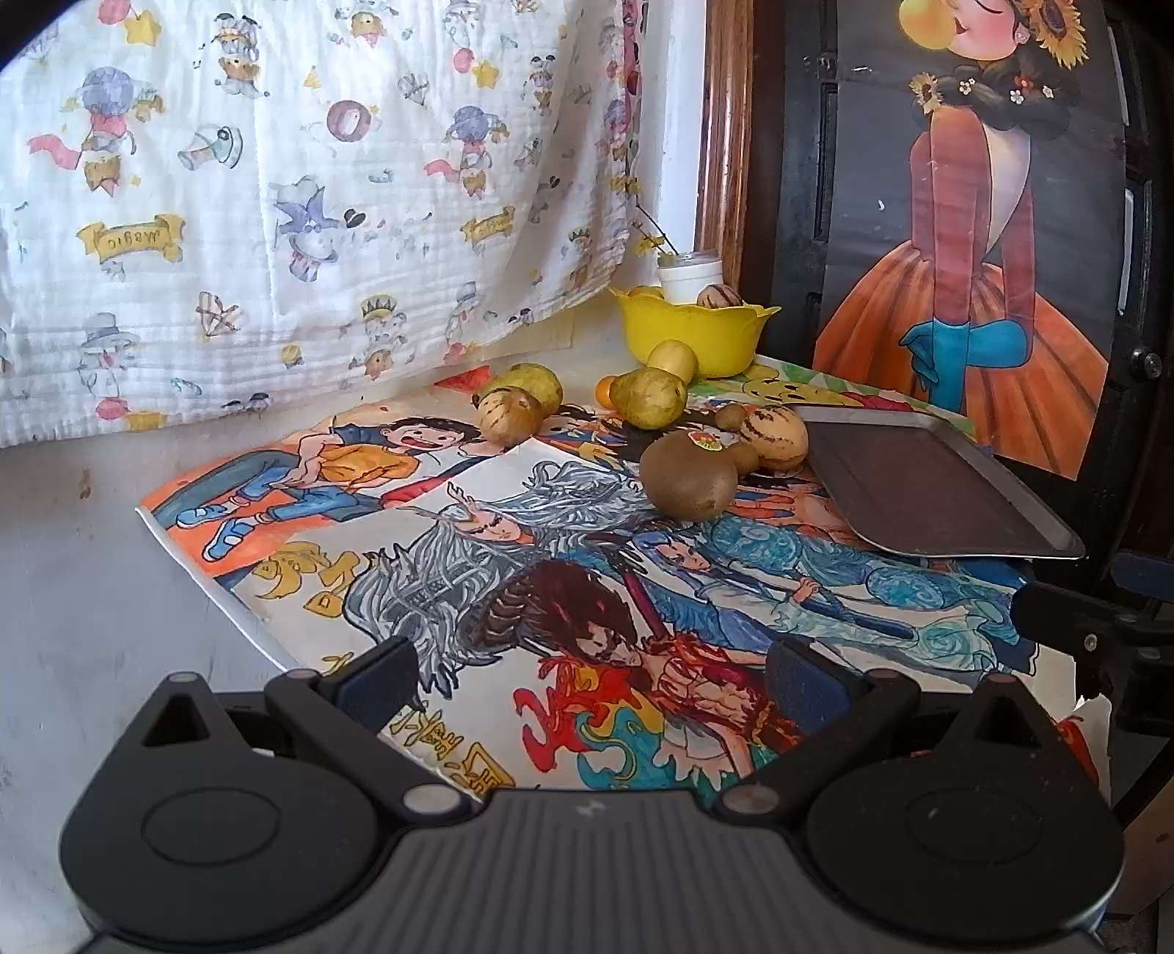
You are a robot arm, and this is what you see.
(1) Hey, can you tell me if the green-yellow fruit located at (646, 395) is narrower than 3.3 centimetres?
Solution: No
(2) If the gripper picked up the patterned cloth located at (250, 207), would it bring it closer to the camera or farther from the camera to place it at the green-yellow fruit located at (646, 395)?
Solution: Farther
(3) Is the brown kiwi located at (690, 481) narrow enough for a parallel gripper with a 3 centimetres stroke?
Solution: No
(4) Keeping the grey metal tray located at (915, 488) where it is, which way must the brown kiwi be moved to reach it, right or left?
Solution: Right
